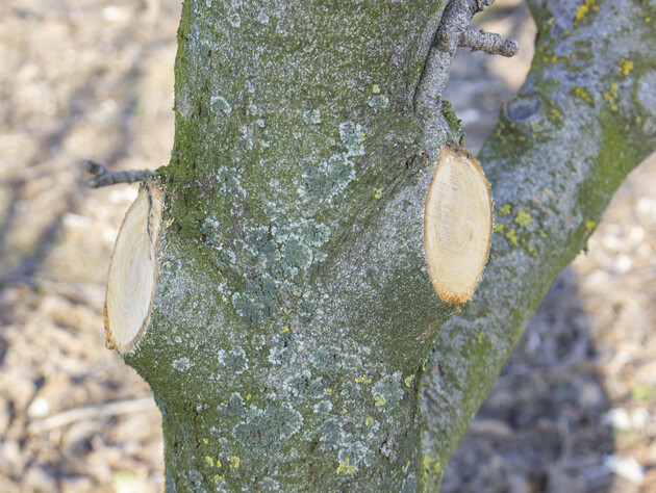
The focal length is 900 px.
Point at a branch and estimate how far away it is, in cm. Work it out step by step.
Position in the image: (112, 176)
Edges: (84, 169), (152, 174)
Span in the image = √((152 − 84)² + (174 − 169)²) = 68 px
Real span ≈ 3.2 cm
Distance = focal length × real span ÷ span in the image = 900 × 3.2 ÷ 68 = 42.4 cm
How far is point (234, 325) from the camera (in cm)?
34.2
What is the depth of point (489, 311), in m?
0.45
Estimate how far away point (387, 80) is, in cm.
32.7
